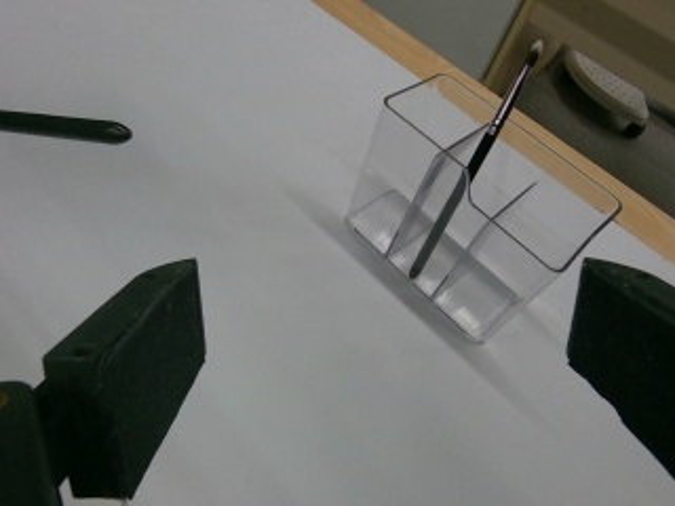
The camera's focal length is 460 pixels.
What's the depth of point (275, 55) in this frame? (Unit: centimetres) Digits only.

42.9

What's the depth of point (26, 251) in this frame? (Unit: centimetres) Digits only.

26.1

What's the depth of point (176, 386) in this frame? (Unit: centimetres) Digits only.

8.4

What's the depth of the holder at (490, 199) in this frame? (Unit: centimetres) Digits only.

29.2

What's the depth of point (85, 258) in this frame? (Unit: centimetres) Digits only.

26.7

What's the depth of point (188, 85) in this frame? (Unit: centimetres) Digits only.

37.7

